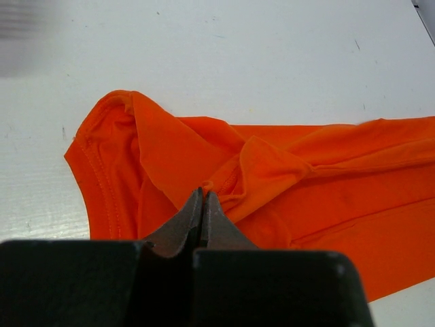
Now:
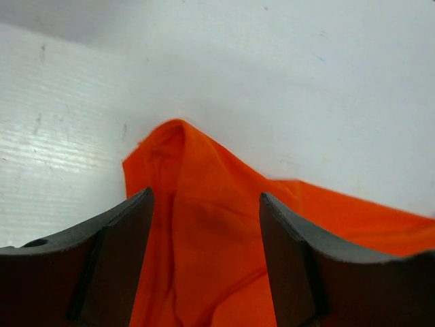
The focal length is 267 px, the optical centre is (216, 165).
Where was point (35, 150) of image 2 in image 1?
out of view
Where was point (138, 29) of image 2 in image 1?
[54, 55]
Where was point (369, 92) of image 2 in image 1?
[274, 50]
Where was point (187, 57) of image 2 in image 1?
[101, 65]
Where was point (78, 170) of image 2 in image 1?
[30, 171]
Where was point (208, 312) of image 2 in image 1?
hidden
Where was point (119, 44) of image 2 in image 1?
[41, 70]
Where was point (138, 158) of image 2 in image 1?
[78, 148]
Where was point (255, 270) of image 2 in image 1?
hidden
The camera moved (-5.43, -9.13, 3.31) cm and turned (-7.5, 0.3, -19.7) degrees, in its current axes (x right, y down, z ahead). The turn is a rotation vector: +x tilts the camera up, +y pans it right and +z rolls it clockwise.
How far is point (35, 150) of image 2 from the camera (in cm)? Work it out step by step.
In image 1: out of view, so can't triangulate
Estimated depth ≈ 20.1 cm
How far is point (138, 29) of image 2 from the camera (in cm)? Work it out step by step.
In image 1: (54, 55)
Lens distortion: small
With the camera's turn undone = (54, 55) rotated by (7.5, -0.3, 19.7) degrees = (96, -43)
Shift in y = -43 - 29 = -72 px
Pixels from centre = -43 - 165 = -208 px
Depth = (focal length × move down - pixels from centre × move ahead) / shift = (267 × (-9.13) - (-208) × 3.31) / (-72) = (-2437.71 - (-688.48)) / (-72) = -1749.23 / (-72) = 24.3 cm
